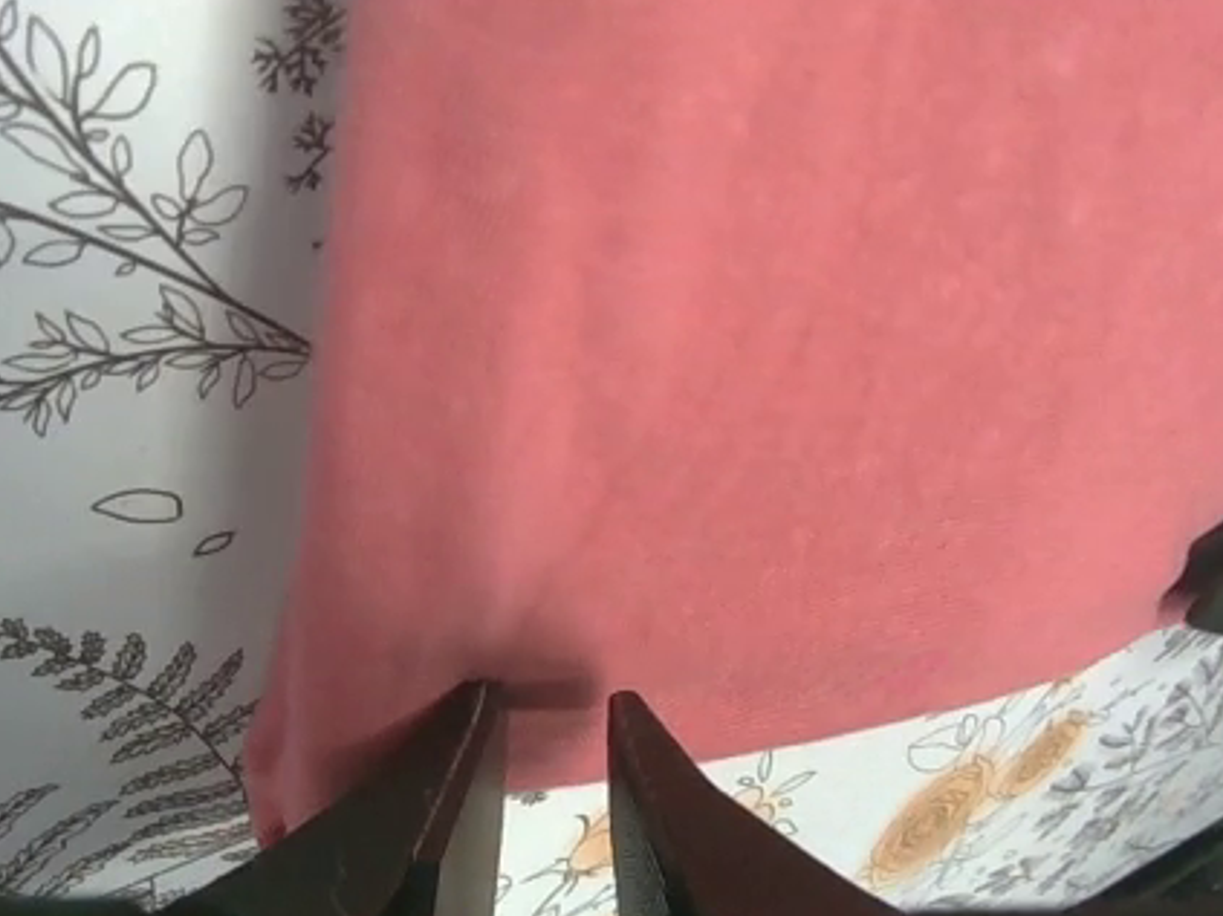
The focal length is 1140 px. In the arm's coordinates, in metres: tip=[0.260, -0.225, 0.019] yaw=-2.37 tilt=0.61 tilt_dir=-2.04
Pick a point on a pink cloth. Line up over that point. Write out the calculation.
Pink cloth: at (845, 255)
Spot straight below the gripper: (522, 683)
Offset right in the picture ≈ 0.045 m
Offset up in the picture ≈ 0.051 m
Picture right, in the arm's axes = (cos(yaw), sin(yaw)) = (cos(-2.37), sin(-2.37)) = (-0.717, -0.697)
Picture up, in the arm's axes = (-sin(yaw), cos(yaw)) = (0.697, -0.717)
Move = offset right × picture right + offset up × picture up = 0.045 × (-0.717, -0.697) + 0.051 × (0.697, -0.717) = (0.003, -0.068) m
New position = tip + move = (0.260, -0.225) + (0.003, -0.068) = (0.263, -0.293) m
Distance to move = √(0.003² + (-0.068)²) = 0.068 m
Lined up to begin with (within 0.02 m)? 0.068 ≥ 0.02, so no
